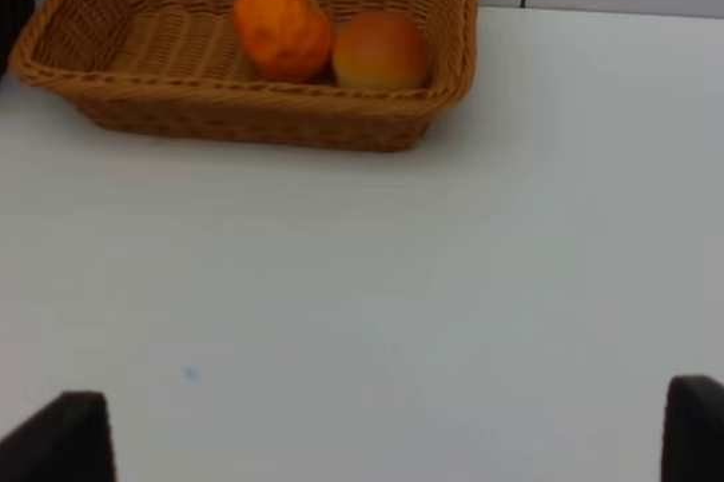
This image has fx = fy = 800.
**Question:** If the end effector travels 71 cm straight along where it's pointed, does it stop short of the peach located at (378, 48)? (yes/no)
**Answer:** no

